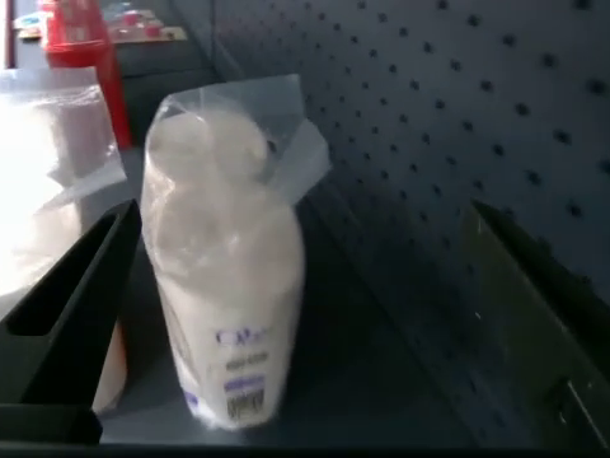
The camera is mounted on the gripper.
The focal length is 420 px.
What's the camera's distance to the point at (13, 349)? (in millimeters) 71 mm, roughly.
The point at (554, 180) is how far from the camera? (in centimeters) 23.7 cm or so.
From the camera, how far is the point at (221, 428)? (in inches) 10.9 in from the camera.
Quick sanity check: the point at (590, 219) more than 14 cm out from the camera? yes
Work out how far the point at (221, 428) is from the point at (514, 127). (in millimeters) Roughly 261 mm.
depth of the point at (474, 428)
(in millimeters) 310 mm from the camera.
